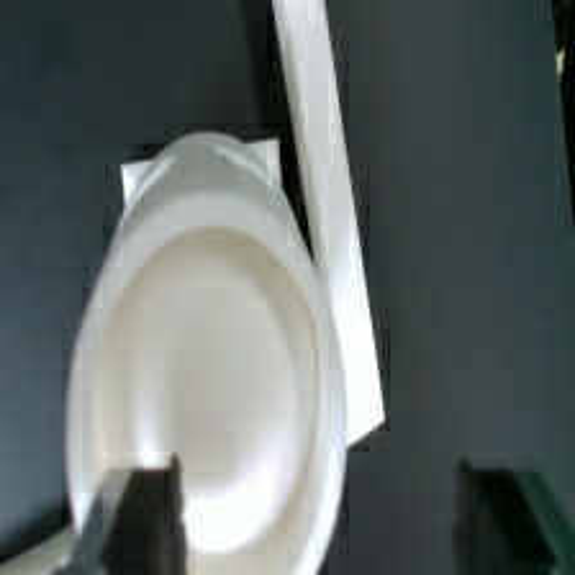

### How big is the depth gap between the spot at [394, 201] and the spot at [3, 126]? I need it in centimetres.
about 4.3cm

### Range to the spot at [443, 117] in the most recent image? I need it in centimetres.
about 25.6cm

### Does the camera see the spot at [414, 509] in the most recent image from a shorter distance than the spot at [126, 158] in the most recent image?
no

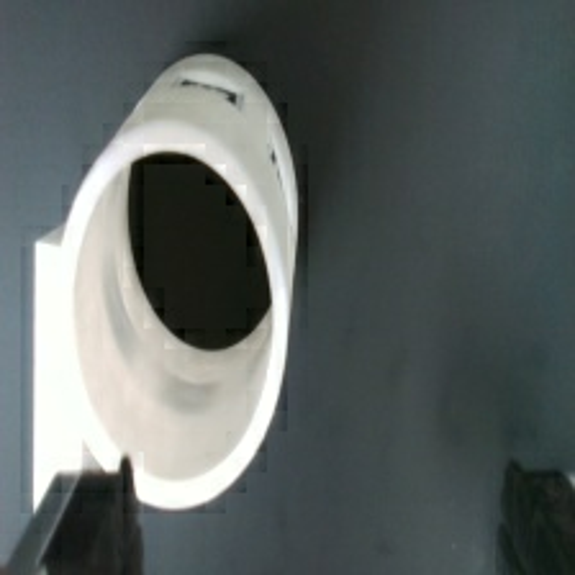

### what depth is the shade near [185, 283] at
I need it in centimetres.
about 20.8cm

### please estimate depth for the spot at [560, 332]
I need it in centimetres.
about 23.2cm

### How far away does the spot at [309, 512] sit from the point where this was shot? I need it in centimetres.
about 23.2cm

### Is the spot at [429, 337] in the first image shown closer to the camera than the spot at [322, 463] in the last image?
no

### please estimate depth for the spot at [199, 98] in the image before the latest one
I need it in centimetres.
about 22.8cm

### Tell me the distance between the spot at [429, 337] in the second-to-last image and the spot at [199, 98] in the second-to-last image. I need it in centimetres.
about 16.6cm

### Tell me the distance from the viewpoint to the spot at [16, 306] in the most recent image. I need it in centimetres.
about 20.2cm

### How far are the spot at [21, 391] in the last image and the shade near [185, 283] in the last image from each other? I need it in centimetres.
about 8.9cm

